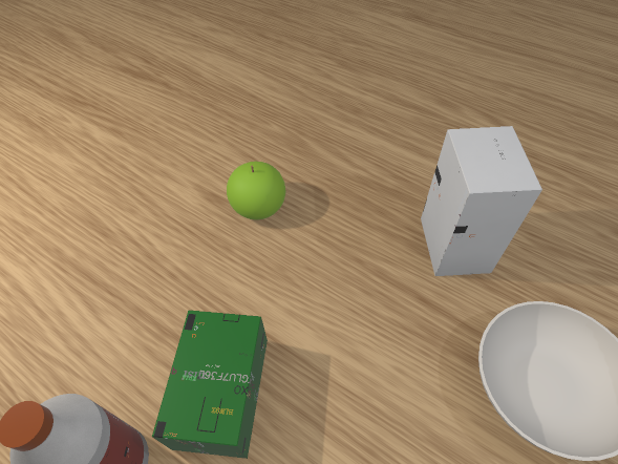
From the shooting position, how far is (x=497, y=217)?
1.489 ft

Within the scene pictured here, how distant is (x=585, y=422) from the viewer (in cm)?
43.8

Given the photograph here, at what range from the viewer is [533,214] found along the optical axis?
600 millimetres

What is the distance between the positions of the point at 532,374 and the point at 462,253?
5.76 inches

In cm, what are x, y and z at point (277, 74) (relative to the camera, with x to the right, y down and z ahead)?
(-5.6, -28.3, 79.6)

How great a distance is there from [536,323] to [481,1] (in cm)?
73.7

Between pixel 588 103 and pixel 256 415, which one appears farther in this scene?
pixel 588 103

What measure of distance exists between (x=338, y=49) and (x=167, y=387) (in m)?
0.673

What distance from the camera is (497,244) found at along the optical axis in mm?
494

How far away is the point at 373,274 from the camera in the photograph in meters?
0.551

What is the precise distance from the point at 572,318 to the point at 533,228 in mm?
148

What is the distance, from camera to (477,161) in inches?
17.45

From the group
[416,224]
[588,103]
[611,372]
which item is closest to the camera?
[611,372]

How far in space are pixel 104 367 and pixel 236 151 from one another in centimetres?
35.4

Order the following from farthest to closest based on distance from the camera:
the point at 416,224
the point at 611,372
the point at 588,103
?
the point at 588,103, the point at 416,224, the point at 611,372

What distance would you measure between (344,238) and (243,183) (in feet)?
0.489

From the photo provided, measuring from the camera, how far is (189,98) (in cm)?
76.2

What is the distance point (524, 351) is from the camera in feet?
1.592

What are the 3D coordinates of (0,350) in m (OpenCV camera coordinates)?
(-0.350, 0.134, 0.505)

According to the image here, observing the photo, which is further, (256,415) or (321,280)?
(321,280)

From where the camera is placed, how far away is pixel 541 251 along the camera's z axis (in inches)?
22.25

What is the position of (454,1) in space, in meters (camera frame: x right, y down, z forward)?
(0.305, -0.482, 0.930)

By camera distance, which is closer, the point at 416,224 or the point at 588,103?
the point at 416,224
